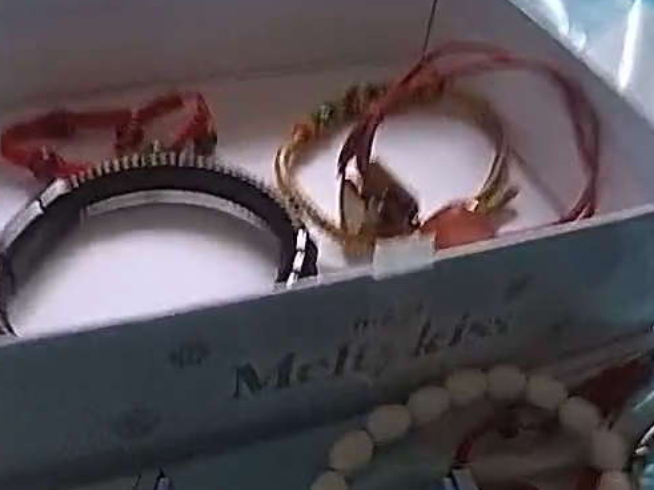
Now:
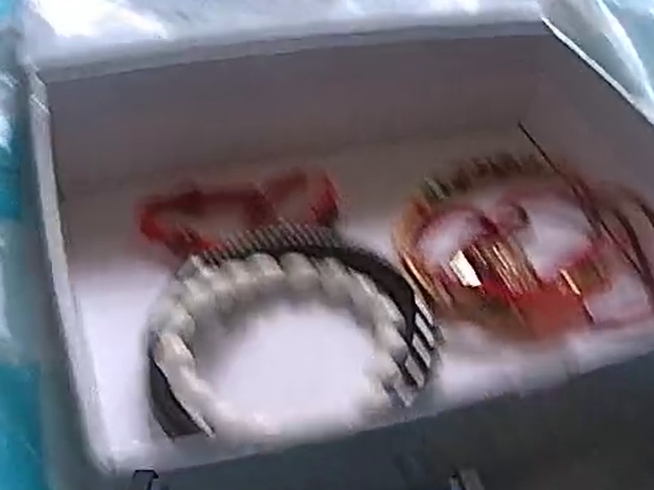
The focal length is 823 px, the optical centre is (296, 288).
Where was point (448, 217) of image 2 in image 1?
[335, 141]
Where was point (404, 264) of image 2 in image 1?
[283, 188]
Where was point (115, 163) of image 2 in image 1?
out of view
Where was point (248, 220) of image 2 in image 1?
[119, 143]
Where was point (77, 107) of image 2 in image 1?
out of view
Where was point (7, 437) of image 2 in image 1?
out of view
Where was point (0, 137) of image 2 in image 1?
out of view
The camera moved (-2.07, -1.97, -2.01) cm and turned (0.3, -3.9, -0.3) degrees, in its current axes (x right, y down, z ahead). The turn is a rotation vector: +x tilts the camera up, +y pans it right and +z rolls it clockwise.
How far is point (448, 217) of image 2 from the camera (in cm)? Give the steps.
Match in image 1: (335, 141)
Lens distortion: small
Without the rotation = (335, 141) rotated by (-0.3, 3.9, 0.3) degrees = (392, 145)
Shift in y = 145 - 217 = -72 px
Pixels from centre = 145 - 288 = -143 px
Depth = (focal length · move down - pixels from centre · move ahead) / shift = (823 · (-1.97) - (-143) · (-2.01)) / (-72) = (-1621.31 - 287.43) / (-72) = -1908.74 / (-72) = 26.5 cm
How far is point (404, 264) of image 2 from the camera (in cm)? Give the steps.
Match in image 1: (283, 188)
Lens distortion: small
Without the rotation = (283, 188) rotated by (-0.3, 3.9, 0.3) degrees = (340, 192)
Shift in y = 192 - 264 = -72 px
Pixels from centre = 192 - 288 = -96 px
Depth = (focal length · move down - pixels from centre · move ahead) / shift = (823 · (-1.97) - (-96) · (-2.01)) / (-72) = (-1621.31 - 192.96) / (-72) = -1814.27 / (-72) = 25.2 cm
